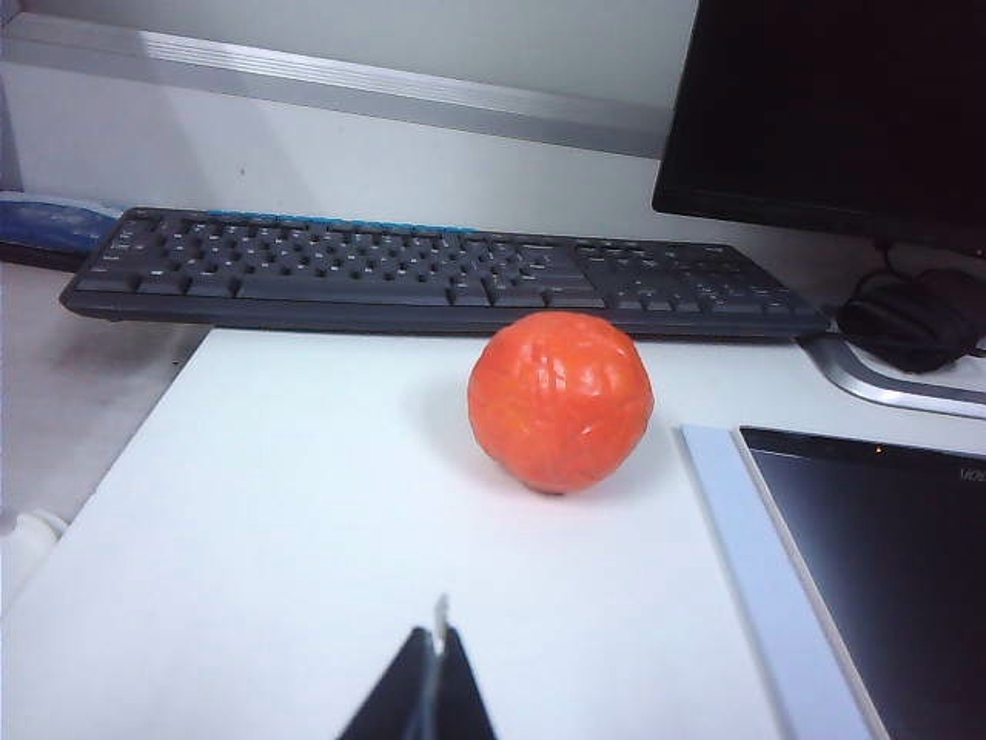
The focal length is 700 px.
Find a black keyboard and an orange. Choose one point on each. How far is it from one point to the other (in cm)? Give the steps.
Black keyboard: pixel (254, 270), depth ≈ 39.1 cm
Orange: pixel (560, 384), depth ≈ 25.8 cm
Difference in the image plane ≈ 17.1 cm
Depth difference = 39.1 - 25.8 = 13.3 cm
Total distance = sqrt(difference in the image plane^2 + depth difference^2) = sqrt(17.1^2 + 13.3^2) = 21.7 cm
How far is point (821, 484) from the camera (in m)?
0.319
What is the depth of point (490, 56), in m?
0.549
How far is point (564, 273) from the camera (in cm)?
44.8
